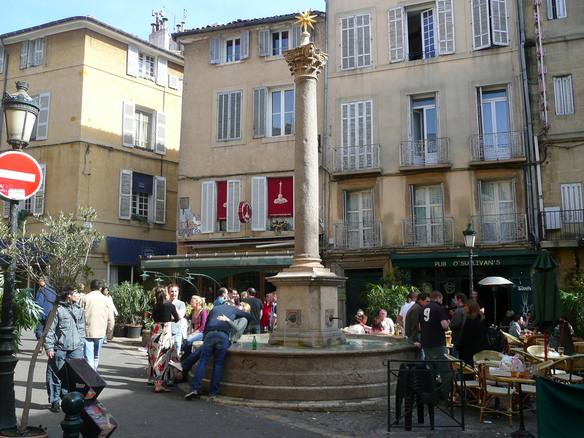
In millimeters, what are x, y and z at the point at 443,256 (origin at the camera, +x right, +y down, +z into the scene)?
(4858, 1206, 18102)

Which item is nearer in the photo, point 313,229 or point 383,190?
point 313,229

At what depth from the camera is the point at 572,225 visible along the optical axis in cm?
1755

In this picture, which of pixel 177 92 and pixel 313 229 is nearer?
pixel 313 229

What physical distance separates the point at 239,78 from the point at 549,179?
1175 cm

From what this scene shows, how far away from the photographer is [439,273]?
61.7 feet

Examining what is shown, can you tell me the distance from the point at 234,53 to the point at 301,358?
56.4 feet

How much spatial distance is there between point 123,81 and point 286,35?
7286 millimetres

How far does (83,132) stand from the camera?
22263mm

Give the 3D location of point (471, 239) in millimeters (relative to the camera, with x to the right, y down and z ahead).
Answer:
(4828, 548, 15242)

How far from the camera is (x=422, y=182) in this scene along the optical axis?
749 inches

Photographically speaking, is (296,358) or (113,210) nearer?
(296,358)

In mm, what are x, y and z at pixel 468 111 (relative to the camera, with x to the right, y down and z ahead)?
(5904, -3580, 18897)

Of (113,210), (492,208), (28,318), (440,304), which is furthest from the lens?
(113,210)

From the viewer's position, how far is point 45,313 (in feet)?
39.4

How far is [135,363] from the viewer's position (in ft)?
39.7

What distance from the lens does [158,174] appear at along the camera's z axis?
25057mm

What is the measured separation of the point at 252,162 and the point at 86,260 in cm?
1555

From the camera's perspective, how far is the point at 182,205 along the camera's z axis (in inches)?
868

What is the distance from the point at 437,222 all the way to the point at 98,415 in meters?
15.3

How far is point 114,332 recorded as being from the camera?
1820 cm

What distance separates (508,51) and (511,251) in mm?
6672

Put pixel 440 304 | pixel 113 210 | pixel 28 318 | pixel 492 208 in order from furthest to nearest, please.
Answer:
1. pixel 113 210
2. pixel 492 208
3. pixel 440 304
4. pixel 28 318
